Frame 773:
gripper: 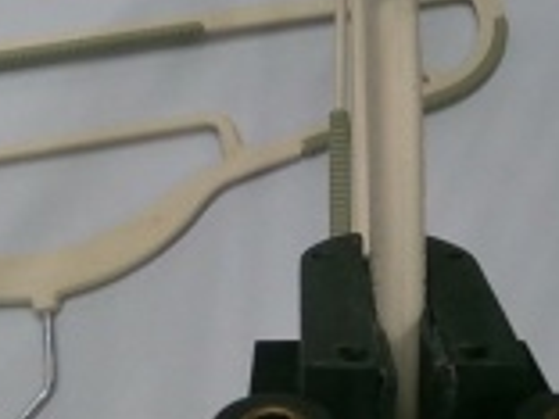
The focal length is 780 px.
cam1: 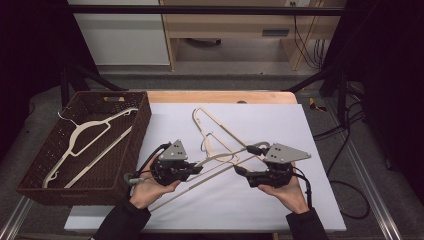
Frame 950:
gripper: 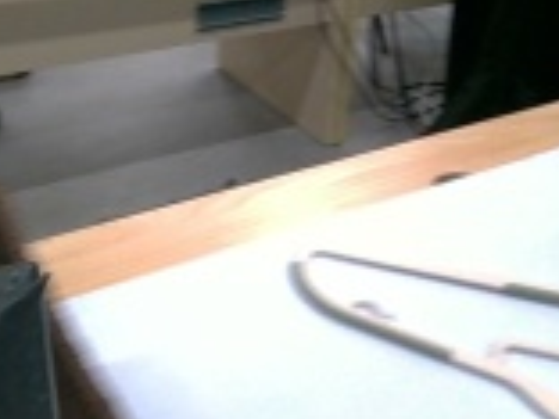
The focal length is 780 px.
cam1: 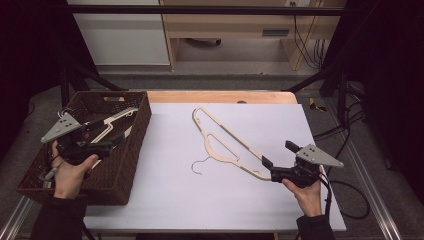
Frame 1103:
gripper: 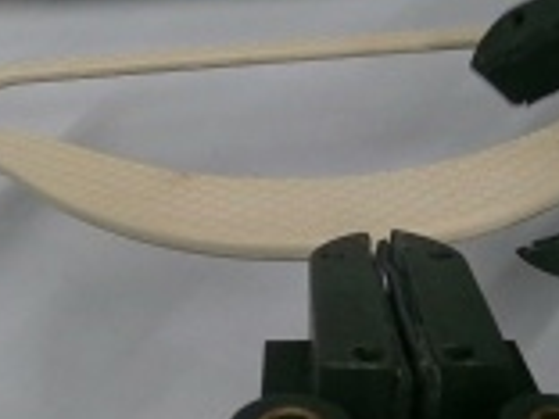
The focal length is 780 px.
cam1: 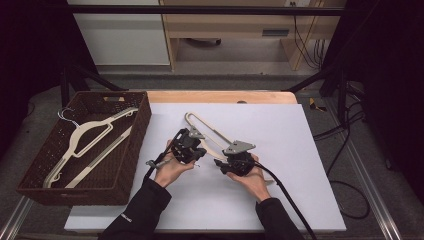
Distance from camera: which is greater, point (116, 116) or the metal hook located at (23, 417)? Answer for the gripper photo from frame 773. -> Point (116, 116)
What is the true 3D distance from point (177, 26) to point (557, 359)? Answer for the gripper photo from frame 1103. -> 13.0 cm
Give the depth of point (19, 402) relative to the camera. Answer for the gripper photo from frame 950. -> 8.6 cm
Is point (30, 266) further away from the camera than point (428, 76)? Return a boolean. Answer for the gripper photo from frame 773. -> False
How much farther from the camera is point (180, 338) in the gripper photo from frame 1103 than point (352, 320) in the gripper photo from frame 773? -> 9.2 cm
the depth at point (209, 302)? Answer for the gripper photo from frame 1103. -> 18.2 cm
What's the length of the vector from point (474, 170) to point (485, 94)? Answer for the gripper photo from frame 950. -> 107.5 cm
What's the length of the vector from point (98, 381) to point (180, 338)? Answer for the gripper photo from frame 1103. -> 2.1 cm
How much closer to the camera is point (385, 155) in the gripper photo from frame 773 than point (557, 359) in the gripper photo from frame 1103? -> 8.4 cm
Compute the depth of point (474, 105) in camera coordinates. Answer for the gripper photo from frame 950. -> 168.9 cm
